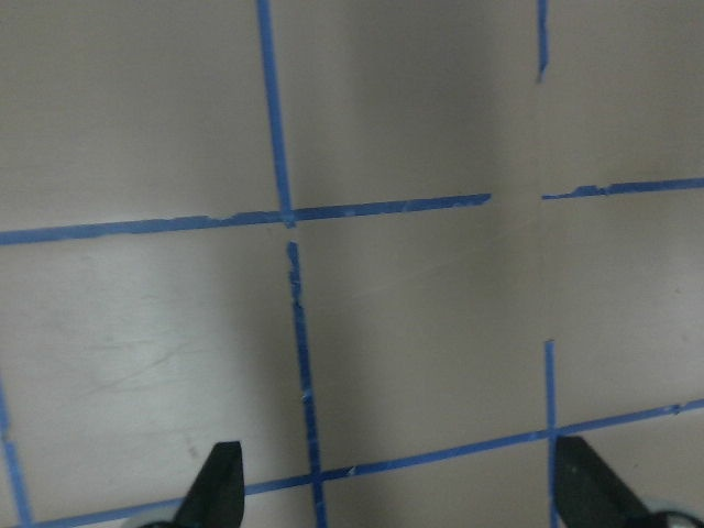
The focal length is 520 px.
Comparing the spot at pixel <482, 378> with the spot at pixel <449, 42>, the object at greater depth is the spot at pixel <482, 378>.
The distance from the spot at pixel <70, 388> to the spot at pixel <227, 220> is 18.4 cm.
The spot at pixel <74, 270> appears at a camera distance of 39.5 cm.
